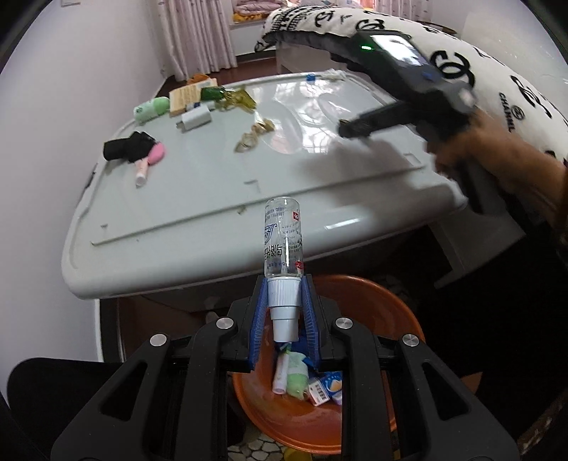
Is point (321,397) more distant from the camera than 15 centimetres? Yes or no?
yes
Is point (278,63) more distant from the camera than 69 centimetres? Yes or no?
yes
Is point (286,265) more distant from the camera than 31 centimetres? Yes or no?
no
Is point (241,340) more distant from the camera than 5 centimetres? Yes or no?
yes
